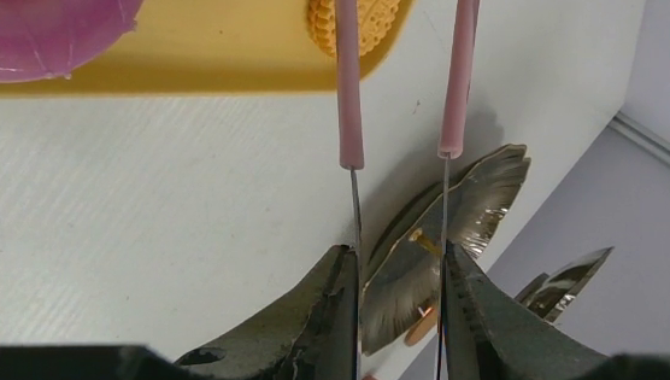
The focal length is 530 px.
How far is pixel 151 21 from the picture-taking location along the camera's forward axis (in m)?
0.181

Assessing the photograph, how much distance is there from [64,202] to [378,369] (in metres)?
0.626

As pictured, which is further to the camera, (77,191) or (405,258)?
(405,258)

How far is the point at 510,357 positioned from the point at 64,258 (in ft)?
0.669

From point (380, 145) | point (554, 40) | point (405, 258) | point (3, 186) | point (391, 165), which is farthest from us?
point (405, 258)

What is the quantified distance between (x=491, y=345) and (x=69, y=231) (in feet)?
0.623

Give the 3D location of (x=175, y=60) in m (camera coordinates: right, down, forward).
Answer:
(-0.056, -0.046, 0.196)

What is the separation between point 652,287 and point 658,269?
1.25 inches

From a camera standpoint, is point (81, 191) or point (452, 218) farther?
point (452, 218)

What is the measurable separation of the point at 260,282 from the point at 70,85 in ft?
0.687

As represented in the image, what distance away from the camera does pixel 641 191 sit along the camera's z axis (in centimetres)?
82.6

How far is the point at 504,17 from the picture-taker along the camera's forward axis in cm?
35.2

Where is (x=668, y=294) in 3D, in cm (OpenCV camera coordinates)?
(53.9, 17.1, 77.9)

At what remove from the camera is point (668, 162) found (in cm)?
81.2

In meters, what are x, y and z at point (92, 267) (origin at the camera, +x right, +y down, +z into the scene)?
(-0.102, 0.033, 0.238)

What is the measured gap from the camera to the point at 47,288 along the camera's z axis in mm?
228

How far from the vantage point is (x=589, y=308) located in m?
0.822

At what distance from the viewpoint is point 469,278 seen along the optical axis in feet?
0.352

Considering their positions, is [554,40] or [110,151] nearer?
[110,151]

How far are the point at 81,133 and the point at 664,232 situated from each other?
0.882 meters

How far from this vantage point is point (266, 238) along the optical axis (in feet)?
1.062

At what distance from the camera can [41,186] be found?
0.196 m

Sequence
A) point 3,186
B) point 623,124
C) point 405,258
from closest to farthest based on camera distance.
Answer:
point 3,186 < point 405,258 < point 623,124
